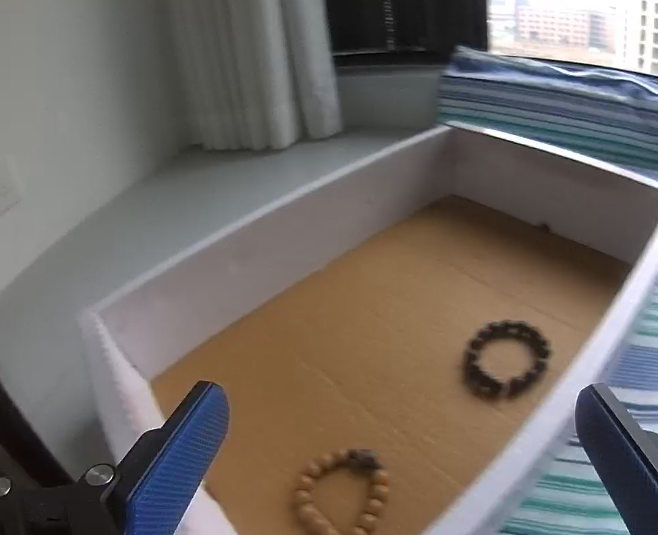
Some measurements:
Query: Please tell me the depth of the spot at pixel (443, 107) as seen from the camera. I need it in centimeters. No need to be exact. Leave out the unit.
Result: 70
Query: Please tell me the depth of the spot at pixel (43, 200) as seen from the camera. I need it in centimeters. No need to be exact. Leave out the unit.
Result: 68
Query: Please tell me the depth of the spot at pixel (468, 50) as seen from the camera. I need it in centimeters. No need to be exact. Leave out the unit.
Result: 69
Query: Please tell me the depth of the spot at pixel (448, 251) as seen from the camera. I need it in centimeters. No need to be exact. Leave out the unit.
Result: 45
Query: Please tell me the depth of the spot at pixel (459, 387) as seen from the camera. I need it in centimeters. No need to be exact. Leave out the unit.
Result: 31
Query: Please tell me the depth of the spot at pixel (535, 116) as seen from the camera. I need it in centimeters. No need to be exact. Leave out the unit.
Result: 62
